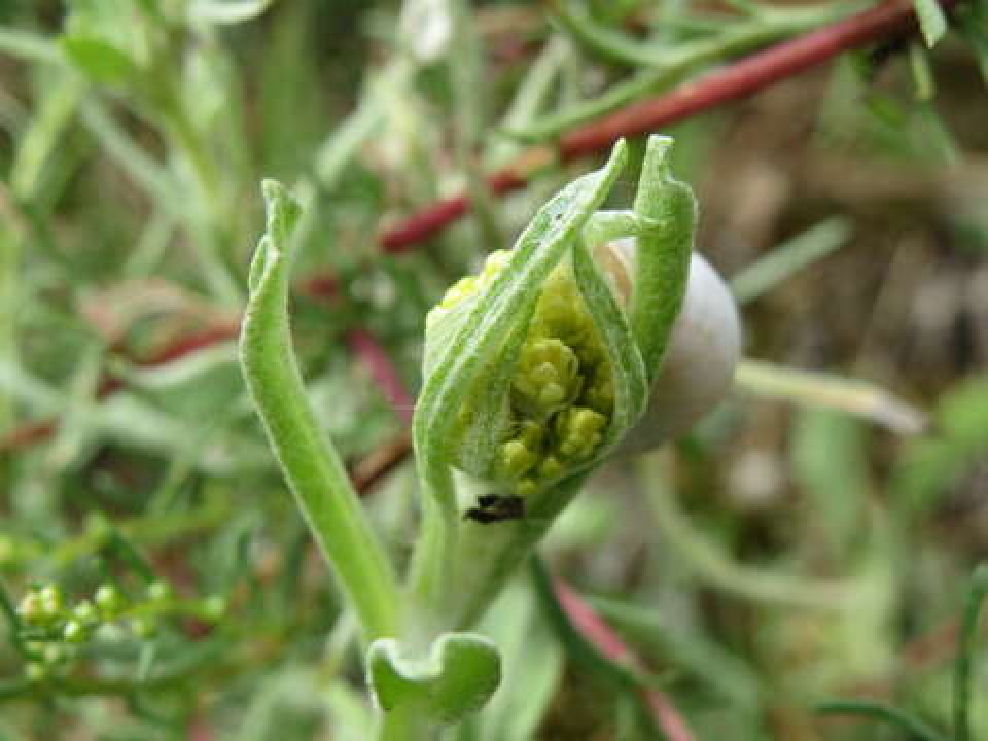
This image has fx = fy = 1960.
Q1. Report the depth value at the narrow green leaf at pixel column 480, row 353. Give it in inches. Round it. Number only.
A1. 4

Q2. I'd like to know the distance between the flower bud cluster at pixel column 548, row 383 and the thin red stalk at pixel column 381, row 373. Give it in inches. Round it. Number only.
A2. 2

